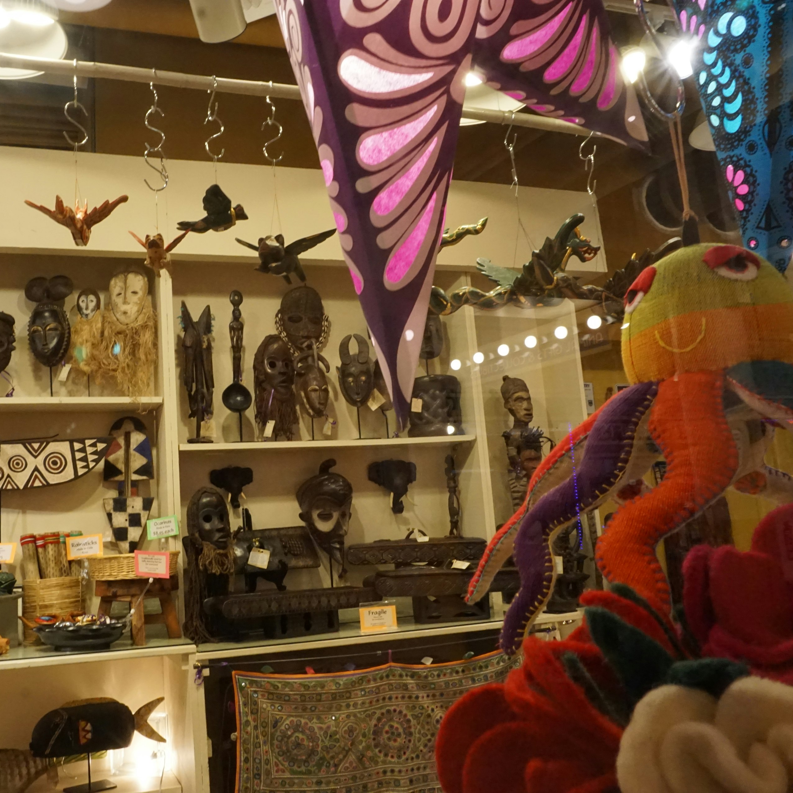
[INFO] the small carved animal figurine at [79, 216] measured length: 26 centimetres.
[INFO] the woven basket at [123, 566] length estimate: 25 centimetres.
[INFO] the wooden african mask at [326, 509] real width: 16 centimetres.
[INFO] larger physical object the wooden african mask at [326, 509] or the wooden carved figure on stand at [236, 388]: The wooden carved figure on stand.
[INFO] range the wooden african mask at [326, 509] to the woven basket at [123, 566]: 67 centimetres.
